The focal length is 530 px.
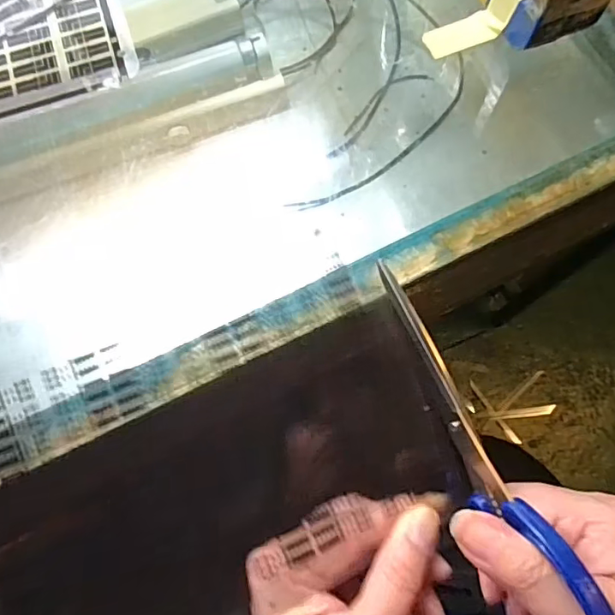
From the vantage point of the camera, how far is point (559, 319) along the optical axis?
1.023m

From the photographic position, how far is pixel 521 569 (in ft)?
0.644

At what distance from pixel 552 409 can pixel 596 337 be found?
166mm

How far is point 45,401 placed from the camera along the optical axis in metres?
0.243

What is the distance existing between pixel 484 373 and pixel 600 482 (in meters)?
0.274

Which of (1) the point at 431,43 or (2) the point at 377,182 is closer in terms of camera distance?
(1) the point at 431,43

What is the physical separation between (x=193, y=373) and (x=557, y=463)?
0.945 meters

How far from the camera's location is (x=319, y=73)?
0.495 metres

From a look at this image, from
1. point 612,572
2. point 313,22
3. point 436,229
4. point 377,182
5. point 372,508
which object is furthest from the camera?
point 313,22

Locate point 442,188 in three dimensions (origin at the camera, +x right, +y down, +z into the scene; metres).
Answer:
(0.121, -0.108, 0.459)

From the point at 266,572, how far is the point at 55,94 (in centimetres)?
27.6

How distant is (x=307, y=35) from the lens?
50.7cm

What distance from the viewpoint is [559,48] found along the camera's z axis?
48.3 cm

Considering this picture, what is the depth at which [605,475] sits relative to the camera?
0.976 metres

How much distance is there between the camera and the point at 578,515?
217mm

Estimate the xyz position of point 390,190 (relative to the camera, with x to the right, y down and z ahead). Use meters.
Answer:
(0.074, -0.105, 0.457)

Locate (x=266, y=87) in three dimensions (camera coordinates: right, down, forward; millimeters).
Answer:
(-36, -199, 462)

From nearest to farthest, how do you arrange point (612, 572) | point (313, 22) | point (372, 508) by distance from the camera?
point (612, 572), point (372, 508), point (313, 22)

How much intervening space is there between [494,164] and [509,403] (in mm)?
665

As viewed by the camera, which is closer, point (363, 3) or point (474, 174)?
point (474, 174)

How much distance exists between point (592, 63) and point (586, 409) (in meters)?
0.735

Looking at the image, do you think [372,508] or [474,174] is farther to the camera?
[474,174]

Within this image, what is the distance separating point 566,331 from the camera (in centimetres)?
102.4
